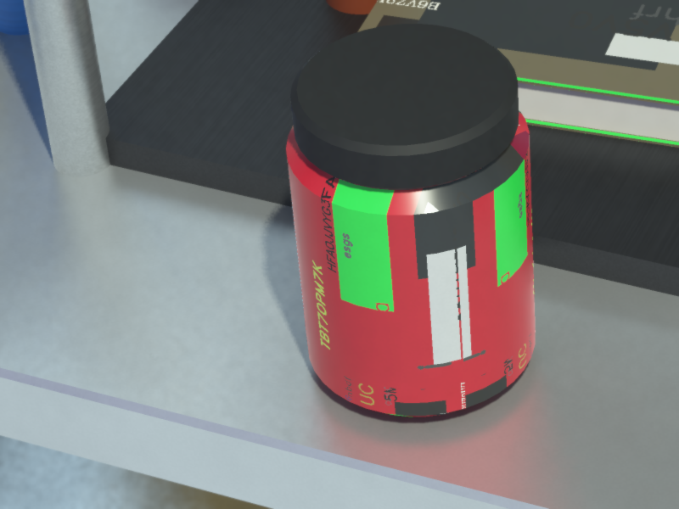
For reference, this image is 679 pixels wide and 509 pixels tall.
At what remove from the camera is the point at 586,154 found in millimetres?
779

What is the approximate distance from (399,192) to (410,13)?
0.602 ft

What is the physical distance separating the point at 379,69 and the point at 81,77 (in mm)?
152

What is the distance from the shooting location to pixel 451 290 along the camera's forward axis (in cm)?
66.7

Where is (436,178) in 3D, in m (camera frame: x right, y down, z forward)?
(0.026, -0.021, 0.645)

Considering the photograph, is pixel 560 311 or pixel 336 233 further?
pixel 560 311

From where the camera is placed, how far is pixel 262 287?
756 millimetres

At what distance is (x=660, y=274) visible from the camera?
735 millimetres

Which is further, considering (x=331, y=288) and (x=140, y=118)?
(x=140, y=118)

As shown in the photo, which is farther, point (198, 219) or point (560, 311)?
point (198, 219)

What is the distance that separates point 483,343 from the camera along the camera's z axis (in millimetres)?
684

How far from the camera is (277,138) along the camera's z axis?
0.799 m

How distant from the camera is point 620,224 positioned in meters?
0.749

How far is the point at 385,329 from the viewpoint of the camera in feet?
2.217

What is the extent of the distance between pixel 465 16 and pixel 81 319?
17.4 cm

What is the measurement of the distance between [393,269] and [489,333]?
1.60 inches

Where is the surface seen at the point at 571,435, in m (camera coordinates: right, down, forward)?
(0.067, 0.053, 0.692)

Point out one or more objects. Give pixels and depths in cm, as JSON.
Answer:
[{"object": "jar", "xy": [412, 219], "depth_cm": 64.9}]
